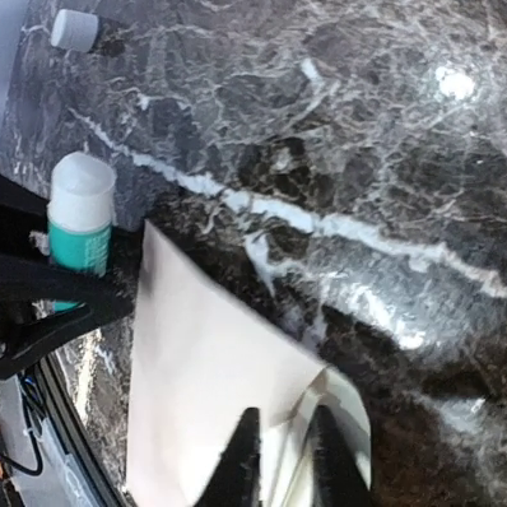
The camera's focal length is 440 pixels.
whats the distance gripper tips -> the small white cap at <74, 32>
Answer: 0.23 m
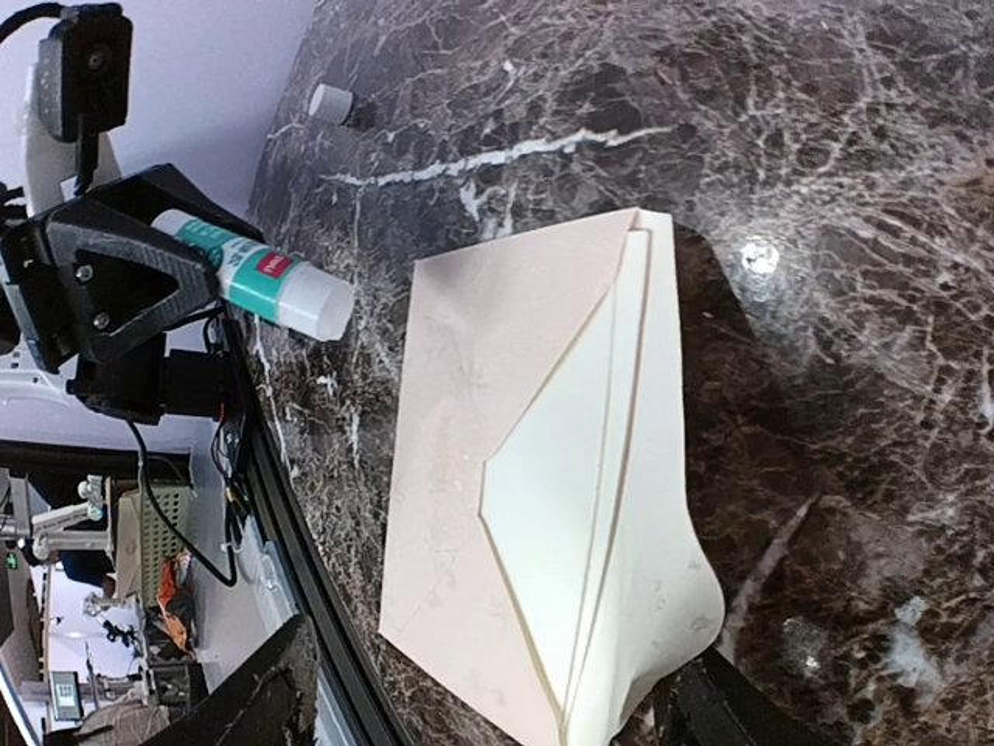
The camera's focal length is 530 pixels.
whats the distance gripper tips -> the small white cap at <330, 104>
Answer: 0.33 m
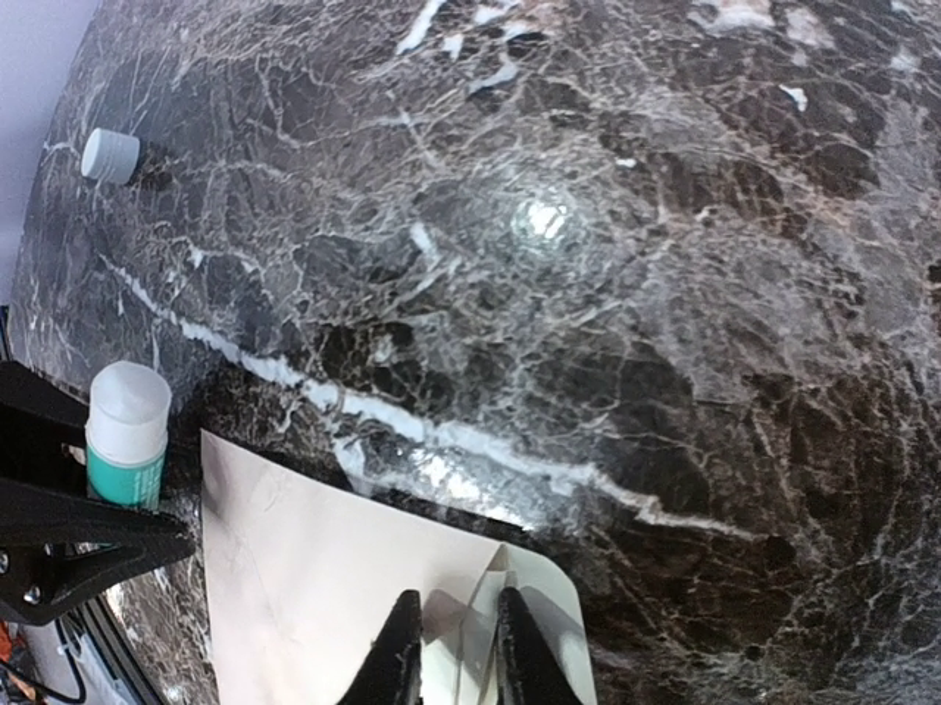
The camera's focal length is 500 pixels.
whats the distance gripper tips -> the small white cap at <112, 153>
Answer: 0.23 m
